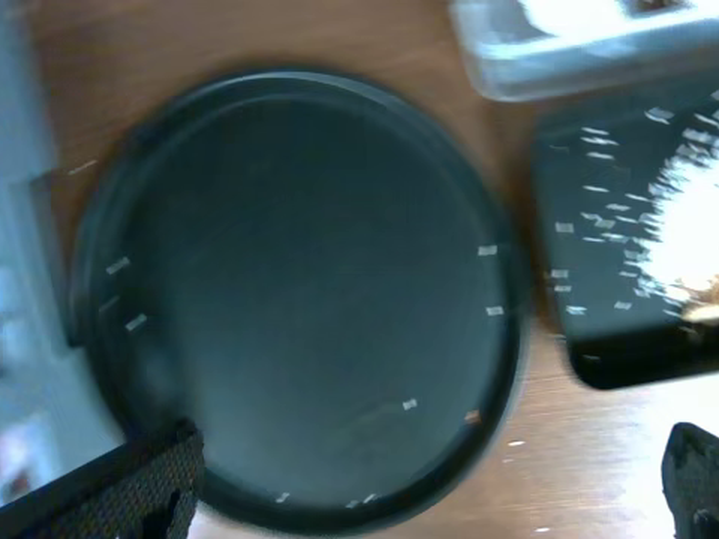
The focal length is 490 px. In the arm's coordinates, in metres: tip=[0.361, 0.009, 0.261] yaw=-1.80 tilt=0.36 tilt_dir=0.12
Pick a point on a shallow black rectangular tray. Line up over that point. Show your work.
Shallow black rectangular tray: pixel (632, 346)
Spot straight below the gripper: (479, 284)
Error right in the picture ≈ 0.109 m
Error up in the picture ≈ -0.042 m
Picture right, in the arm's axes = (cos(yaw), sin(yaw)) = (cos(-1.80), sin(-1.80)) = (-0.227, -0.974)
Picture up, in the arm's axes = (-sin(yaw), cos(yaw)) = (0.974, -0.227)
Move = error right × picture right + error up × picture up = 0.109 × (-0.227, -0.974) + (-0.042) × (0.974, -0.227) = (-0.066, -0.097) m
Target = tip + move = (0.361, 0.009) + (-0.066, -0.097) = (0.295, -0.088) m
Distance to move = √((-0.066)² + (-0.097)²) = 0.117 m
Lined up already (within 0.02 m)? 0.117 ≥ 0.02, so no
